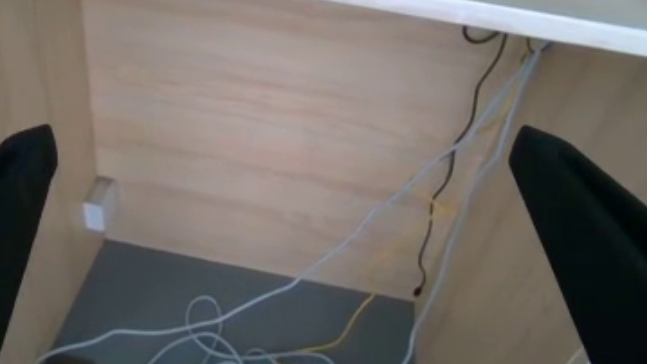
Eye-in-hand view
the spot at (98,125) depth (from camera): 111.1 cm
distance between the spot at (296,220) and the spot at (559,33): 88.2 cm
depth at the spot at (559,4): 42.7 cm
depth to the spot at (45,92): 87.6 cm
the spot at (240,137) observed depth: 111.2 cm
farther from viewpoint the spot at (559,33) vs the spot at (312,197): the spot at (312,197)
